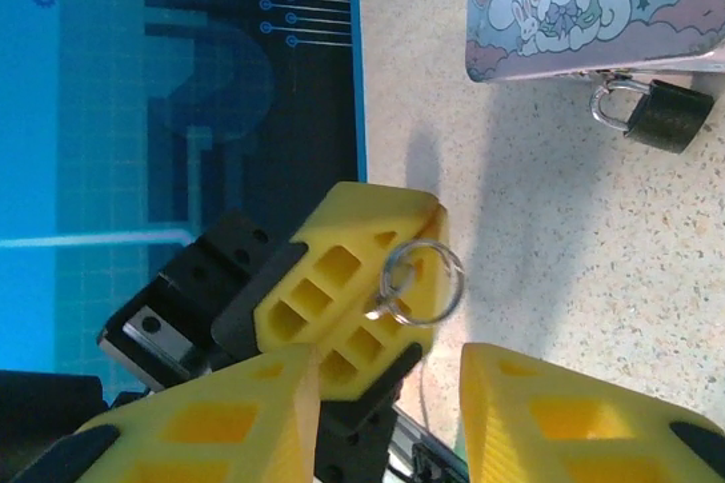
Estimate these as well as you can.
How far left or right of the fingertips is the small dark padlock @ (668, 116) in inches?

right 5.2 in

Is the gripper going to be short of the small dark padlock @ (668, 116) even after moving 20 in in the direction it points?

no

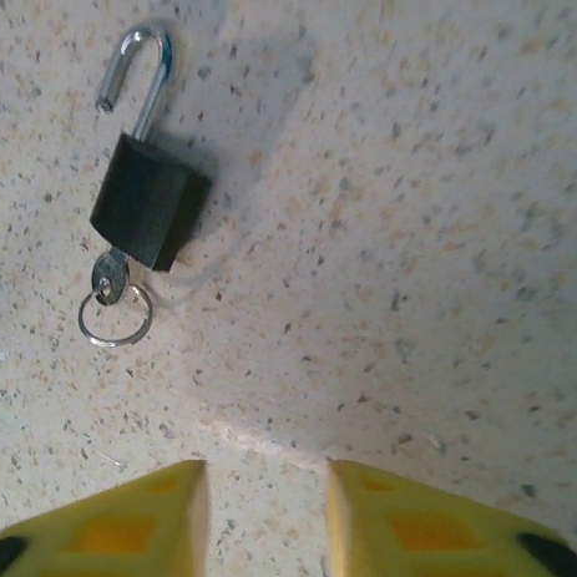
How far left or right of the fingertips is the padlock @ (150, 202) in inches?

left 1.2 in

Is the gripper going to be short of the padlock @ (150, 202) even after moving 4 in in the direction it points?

no

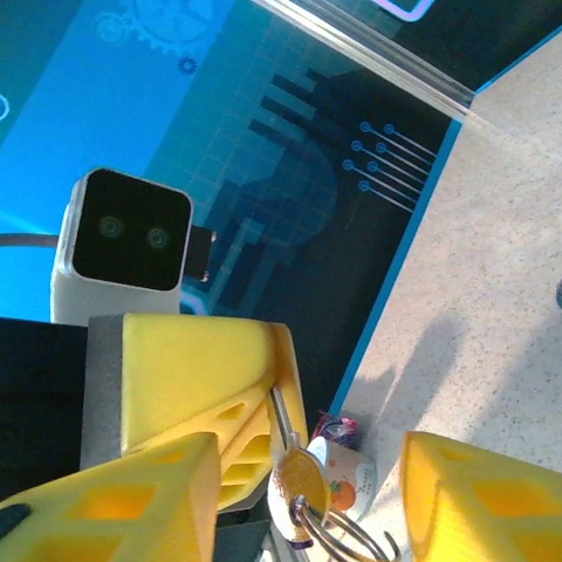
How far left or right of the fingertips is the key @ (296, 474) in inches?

left 0.1 in

